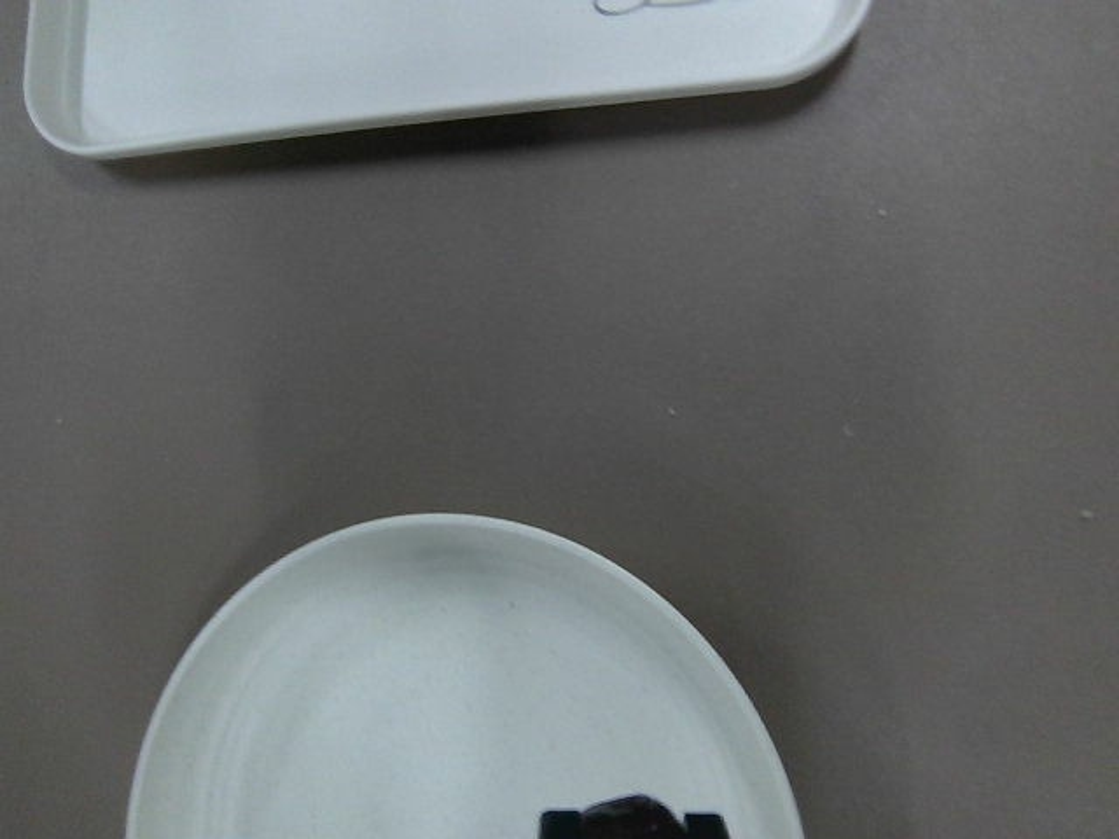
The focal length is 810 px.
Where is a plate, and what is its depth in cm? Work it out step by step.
Pixel: (425, 677)
Opposite edges: (173, 676), (731, 676)
Size in the image = 731 - 173 = 558 px
Actual size ~ 15.8 cm
Distance = focal length * actual size / size in the image = 810 * 15.8 / 558 = 22.9 cm
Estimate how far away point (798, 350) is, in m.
0.236
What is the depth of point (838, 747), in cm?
22.0
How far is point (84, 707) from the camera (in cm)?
26.6
